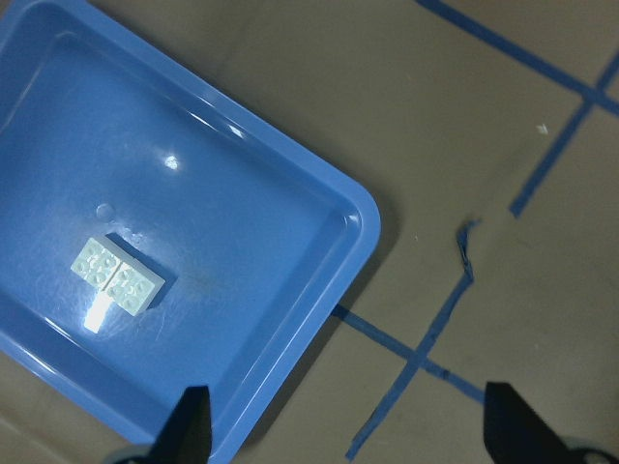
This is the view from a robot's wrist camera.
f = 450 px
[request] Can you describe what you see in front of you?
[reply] A blue tray with a raised rim sits on a brownish-grey surface, and a pair of small pale blocks lie side by side in it. Strips of dark blue tape cross the surface to the right of the tray. The dark tips of my gripper show along the bottom edge.
[request] Lateral offset, tool tip to the tray at pixel (243, 193)? (in millimetres) Digits only. Count right as positive.
[reply] -68
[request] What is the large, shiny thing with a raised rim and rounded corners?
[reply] A blue tray
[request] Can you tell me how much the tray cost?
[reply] No, I can't tell its price by looking.
